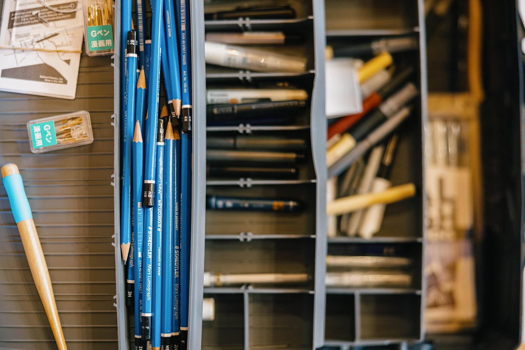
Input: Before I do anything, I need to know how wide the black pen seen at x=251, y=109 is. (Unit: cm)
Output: 1.1cm.
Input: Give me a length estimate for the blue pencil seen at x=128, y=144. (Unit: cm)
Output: 17.4cm.
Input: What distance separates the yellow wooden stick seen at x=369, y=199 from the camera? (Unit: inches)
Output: 12.8in.
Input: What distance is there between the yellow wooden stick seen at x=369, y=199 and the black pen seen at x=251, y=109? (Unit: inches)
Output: 5.2in.
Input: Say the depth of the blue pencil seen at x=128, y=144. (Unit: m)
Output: 0.276m.
